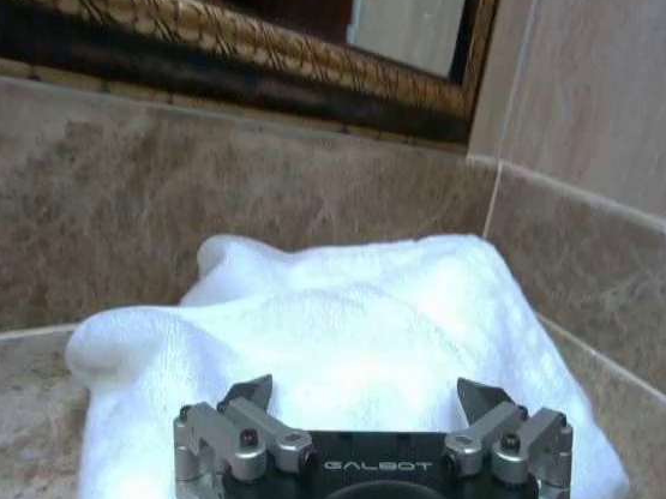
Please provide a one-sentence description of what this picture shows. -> A robotic gripper is positioned before a white towel in a tiled corner, beneath an ornate gold and dark frame.
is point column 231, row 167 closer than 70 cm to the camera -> Yes
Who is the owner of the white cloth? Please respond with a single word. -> Unknown
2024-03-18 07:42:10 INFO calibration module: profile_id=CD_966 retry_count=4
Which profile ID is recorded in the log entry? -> CD_966
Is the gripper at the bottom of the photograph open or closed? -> It is open.
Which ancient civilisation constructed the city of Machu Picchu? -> The Inca civilisation.
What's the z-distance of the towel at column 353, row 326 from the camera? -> Relative to the camera, the towel at column 353, row 326 sits at a depth of 20.8 cm.
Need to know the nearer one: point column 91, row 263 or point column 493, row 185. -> Out of point column 91, row 263 and point column 493, row 185, closest to the camera is point column 91, row 263.
